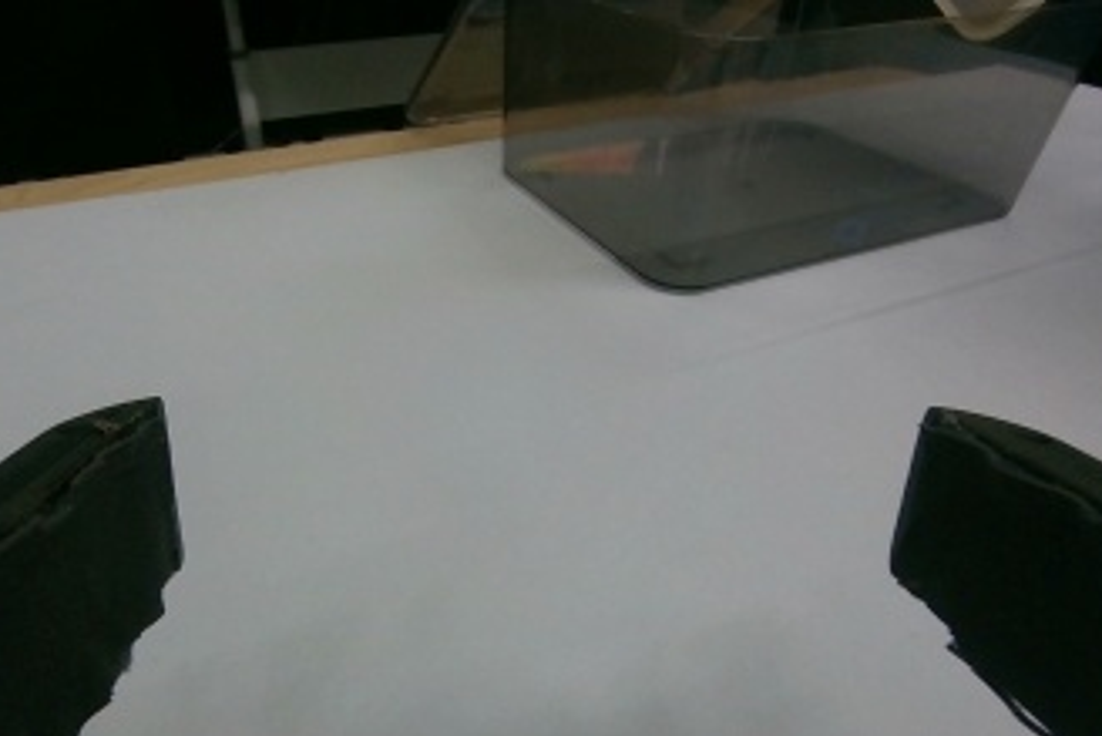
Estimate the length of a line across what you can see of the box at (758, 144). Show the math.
Physical size ~ 25.6 cm
Edges: (505, 144), (1043, 144)
Size in pixels = 1043 - 505 = 538 px
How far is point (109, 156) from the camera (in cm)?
158.6
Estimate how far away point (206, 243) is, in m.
0.340
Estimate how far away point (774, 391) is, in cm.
25.4
